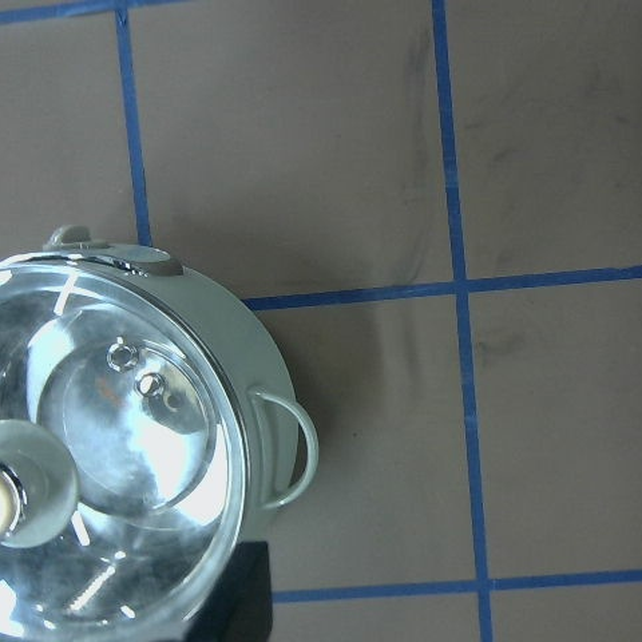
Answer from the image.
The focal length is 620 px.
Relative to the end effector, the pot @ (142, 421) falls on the left.
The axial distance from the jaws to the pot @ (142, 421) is 11 inches.
